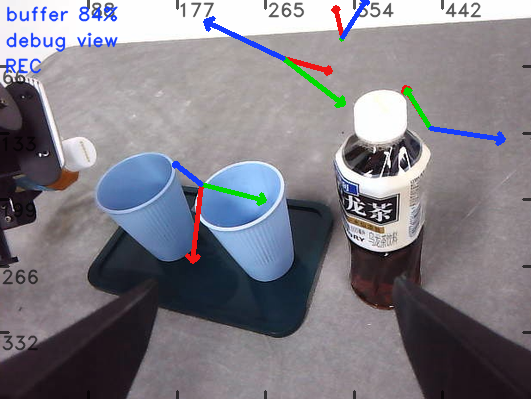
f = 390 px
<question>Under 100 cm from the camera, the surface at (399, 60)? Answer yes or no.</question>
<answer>yes</answer>
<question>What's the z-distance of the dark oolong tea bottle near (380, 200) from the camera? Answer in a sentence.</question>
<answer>Measured from the camera, the dark oolong tea bottle near (380, 200) is 24.4 cm away.</answer>
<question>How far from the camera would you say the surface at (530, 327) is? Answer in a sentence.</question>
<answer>The image puts the surface at (530, 327) at a depth of 31.7 cm.</answer>
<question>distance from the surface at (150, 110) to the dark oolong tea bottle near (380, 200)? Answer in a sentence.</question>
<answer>The distance of the surface at (150, 110) from the dark oolong tea bottle near (380, 200) is about 53.0 cm.</answer>
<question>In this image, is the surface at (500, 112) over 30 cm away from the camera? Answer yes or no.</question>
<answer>yes</answer>
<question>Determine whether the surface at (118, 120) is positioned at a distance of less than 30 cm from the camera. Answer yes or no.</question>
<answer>no</answer>
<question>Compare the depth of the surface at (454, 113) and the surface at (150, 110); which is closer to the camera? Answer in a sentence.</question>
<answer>Looking at the surface at (454, 113) and the surface at (150, 110), the camera sits closer to the surface at (454, 113).</answer>
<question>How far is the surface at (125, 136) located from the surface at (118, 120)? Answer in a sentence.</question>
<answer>The vector from the surface at (125, 136) to the surface at (118, 120) has a length of 5.6 cm.</answer>
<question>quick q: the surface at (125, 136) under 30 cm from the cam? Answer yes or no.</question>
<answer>no</answer>
